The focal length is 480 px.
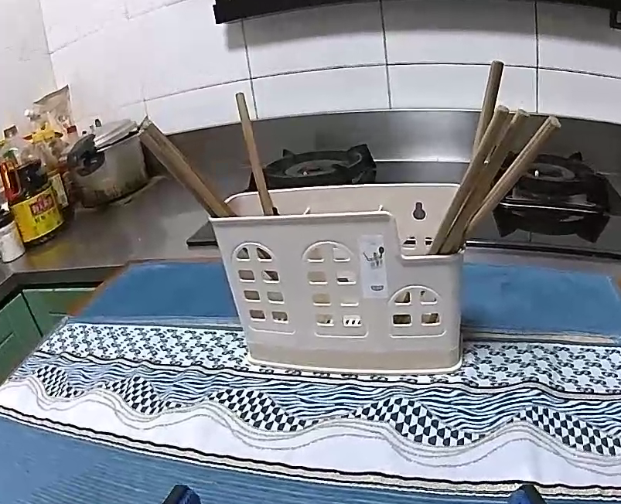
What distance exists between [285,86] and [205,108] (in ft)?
0.74

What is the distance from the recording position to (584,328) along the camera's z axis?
0.40 meters

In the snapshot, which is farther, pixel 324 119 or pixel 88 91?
pixel 88 91

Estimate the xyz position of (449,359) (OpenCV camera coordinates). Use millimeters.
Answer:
(113, 85, 368)

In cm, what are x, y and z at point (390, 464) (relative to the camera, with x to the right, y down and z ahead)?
(5.3, 14.2, 29.4)

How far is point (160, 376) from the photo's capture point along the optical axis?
0.43 meters

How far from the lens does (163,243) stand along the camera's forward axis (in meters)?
0.82

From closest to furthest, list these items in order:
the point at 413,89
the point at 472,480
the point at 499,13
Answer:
the point at 472,480 < the point at 499,13 < the point at 413,89

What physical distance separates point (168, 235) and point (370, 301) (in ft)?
1.92

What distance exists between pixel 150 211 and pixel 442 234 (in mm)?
828

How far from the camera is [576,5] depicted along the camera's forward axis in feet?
2.64

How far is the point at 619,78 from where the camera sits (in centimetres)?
83.6

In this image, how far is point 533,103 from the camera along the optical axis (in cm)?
93.8

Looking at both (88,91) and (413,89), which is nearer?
(413,89)

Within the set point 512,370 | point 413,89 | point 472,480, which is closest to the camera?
point 472,480

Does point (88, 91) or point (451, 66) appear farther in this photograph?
point (88, 91)

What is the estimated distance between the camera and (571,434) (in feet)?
0.94

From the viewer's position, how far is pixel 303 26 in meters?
1.02

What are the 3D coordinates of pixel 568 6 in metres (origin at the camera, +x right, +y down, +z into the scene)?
(0.511, -0.560, 0.812)

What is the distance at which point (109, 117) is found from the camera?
1.28m

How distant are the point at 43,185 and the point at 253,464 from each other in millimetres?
966

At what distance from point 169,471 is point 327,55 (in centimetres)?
96.1

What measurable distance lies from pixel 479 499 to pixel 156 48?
1.25 metres
